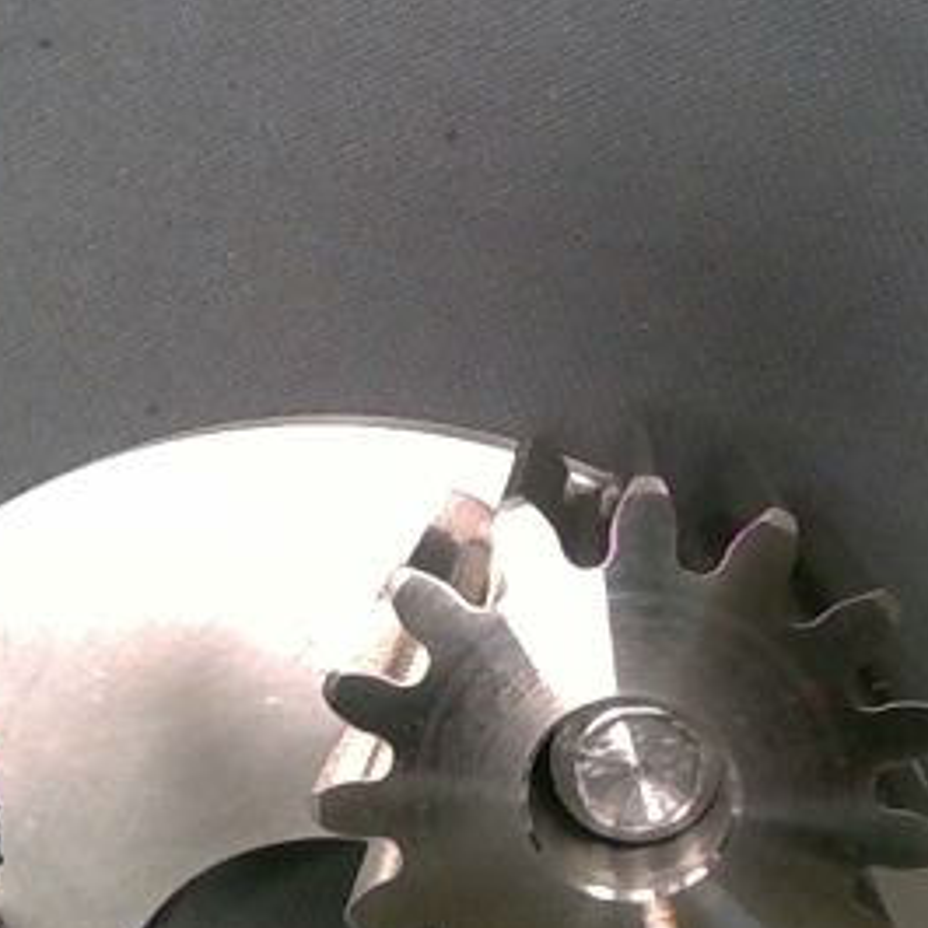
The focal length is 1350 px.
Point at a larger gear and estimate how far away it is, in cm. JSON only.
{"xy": [635, 796], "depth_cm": 10.7}
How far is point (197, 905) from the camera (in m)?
0.15
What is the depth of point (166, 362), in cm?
13.7
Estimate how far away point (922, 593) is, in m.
0.14
